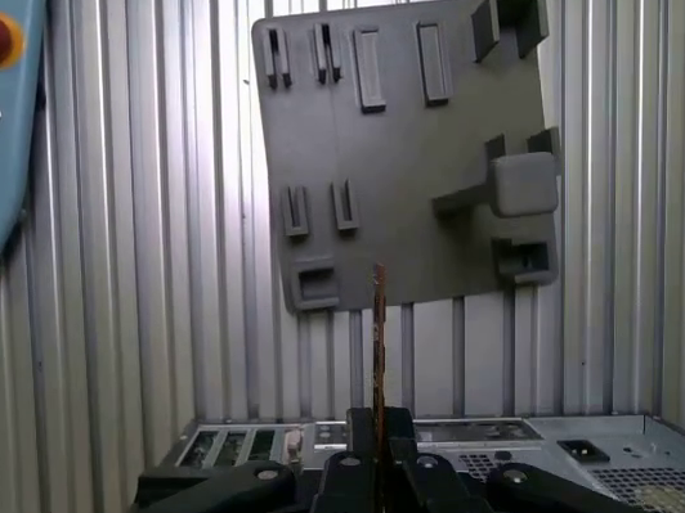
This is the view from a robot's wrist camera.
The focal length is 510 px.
**Question:** i need the depth for the spot at (612, 341)
Report lengths in centimetres.
**Answer:** 39.3 cm

**Question:** Taking depth into account, what's the distance between the spot at (416, 233) and the spot at (645, 476) in centimetres?
**Answer:** 21.5 cm

**Question:** What's the camera's distance to the spot at (358, 196) in centimetres?
**Answer:** 37.3 cm

**Question:** please estimate depth for the spot at (416, 233)
Report lengths in centimetres.
**Answer:** 37.6 cm

**Question:** How far into the scene is the spot at (645, 476), counting from the camera in centimetres?
**Answer:** 31.3 cm

**Question:** Measure the spot at (121, 120) to the spot at (612, 341), straight line. Report lengths in centimetres.
**Answer:** 40.4 cm

